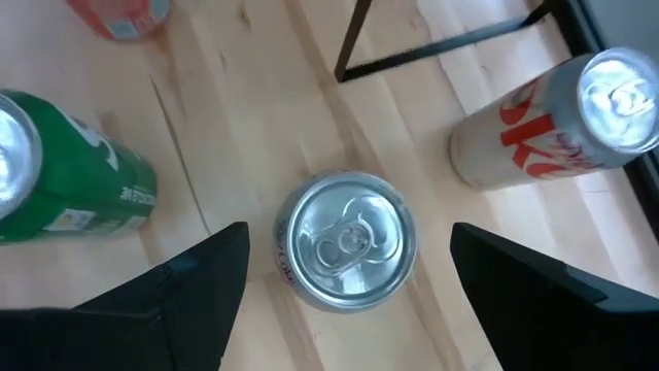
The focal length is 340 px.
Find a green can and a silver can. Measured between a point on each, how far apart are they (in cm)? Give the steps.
Green can: at (62, 176), depth ≈ 13.1 cm
Silver can: at (345, 242), depth ≈ 13.4 cm
Gap across the image ≈ 11.5 cm
Depth gap = 13.4 - 13.1 = 0.3 cm
Straight-line distance = √(gap across the image² + depth gap²) = √(11.5² + 0.3²) = 11.5 cm
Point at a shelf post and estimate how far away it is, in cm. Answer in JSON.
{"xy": [452, 46], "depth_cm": 29.3}
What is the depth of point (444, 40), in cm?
29.3
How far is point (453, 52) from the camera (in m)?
0.293
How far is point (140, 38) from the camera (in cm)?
25.5
